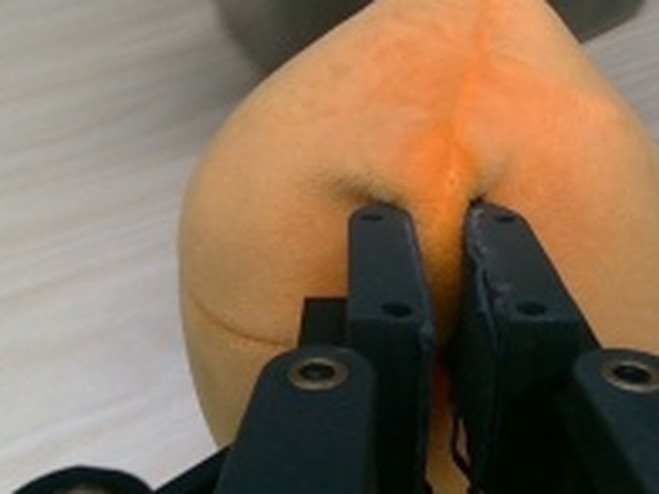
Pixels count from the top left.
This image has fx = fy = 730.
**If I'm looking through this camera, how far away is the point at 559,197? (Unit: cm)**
About 10.9 centimeters

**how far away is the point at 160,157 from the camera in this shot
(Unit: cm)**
About 31.8 centimeters

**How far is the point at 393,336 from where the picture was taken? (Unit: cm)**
About 7.7 centimeters

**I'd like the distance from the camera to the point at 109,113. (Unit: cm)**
About 33.8 centimeters

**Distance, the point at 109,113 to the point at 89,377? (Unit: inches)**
About 5.3 inches

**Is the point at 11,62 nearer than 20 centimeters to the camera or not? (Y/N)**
N

